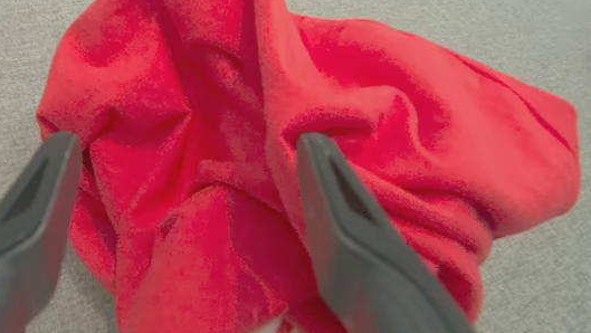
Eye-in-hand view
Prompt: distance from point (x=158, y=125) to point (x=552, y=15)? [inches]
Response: roughly 15 in

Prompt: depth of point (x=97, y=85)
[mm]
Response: roughly 140 mm

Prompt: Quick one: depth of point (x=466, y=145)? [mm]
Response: roughly 156 mm

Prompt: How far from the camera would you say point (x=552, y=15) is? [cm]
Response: roughly 43 cm

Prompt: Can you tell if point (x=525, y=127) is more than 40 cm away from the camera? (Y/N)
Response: N

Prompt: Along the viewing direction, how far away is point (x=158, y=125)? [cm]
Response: roughly 14 cm

